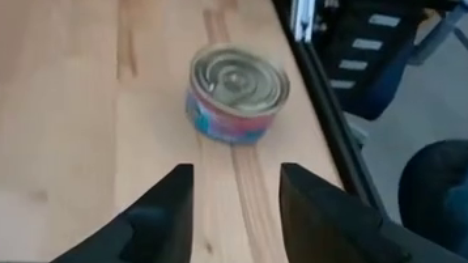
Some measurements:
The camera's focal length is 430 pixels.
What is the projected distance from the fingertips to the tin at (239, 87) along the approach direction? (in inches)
9.2 in from the fingertips.
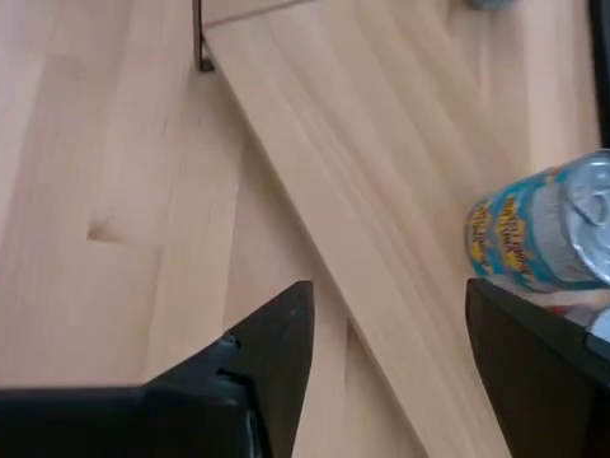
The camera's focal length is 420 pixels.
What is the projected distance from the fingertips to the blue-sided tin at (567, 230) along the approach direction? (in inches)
5.0 in from the fingertips.
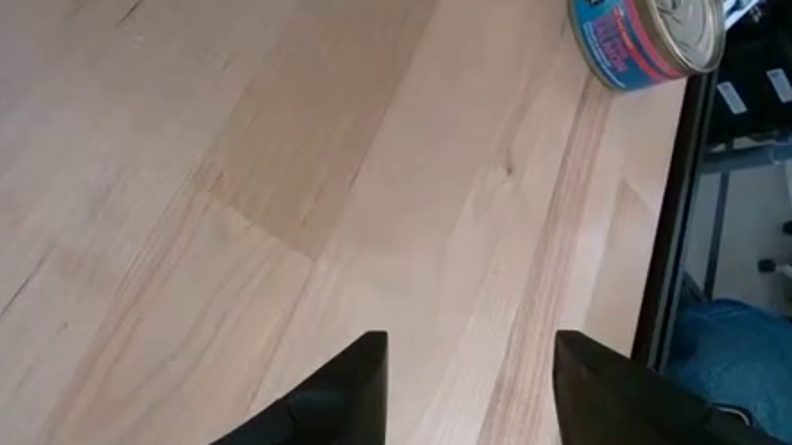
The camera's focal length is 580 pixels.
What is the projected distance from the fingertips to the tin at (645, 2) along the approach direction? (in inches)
7.7 in from the fingertips.
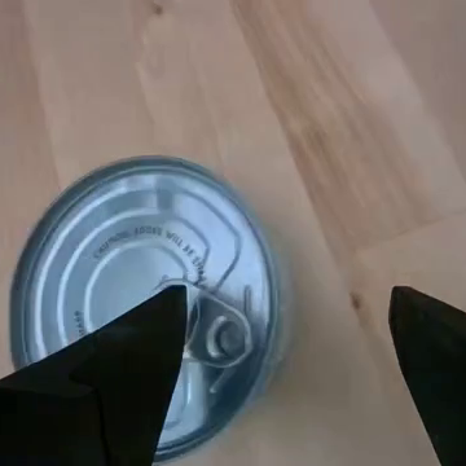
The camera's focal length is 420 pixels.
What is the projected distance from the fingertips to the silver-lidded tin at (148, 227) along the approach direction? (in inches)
0.7 in from the fingertips.
